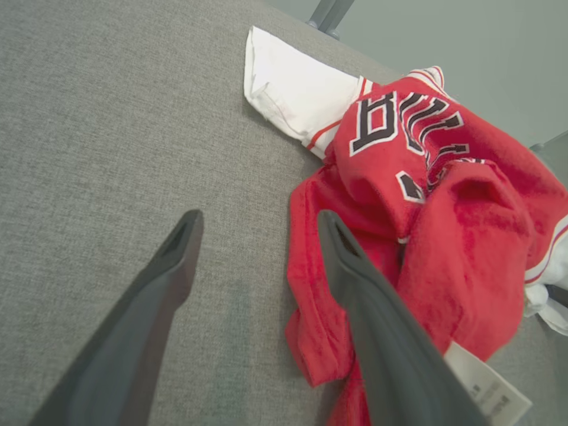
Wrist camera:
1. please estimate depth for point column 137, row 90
6.3 inches
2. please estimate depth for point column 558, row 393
9.4 inches
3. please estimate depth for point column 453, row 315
4.9 inches
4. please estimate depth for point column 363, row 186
6.2 inches
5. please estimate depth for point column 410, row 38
27.6 inches
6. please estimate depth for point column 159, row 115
6.3 inches
